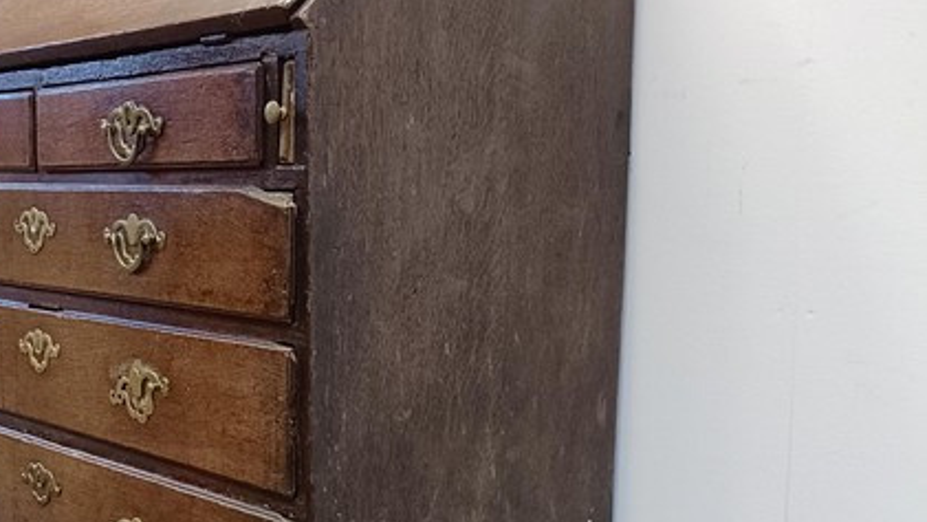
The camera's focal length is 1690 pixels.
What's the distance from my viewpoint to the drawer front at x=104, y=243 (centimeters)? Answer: Depth: 243 cm.
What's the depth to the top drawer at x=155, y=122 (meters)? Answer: The depth is 2.30 m.
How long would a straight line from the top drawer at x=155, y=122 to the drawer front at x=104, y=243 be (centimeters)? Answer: They're about 22 cm apart.
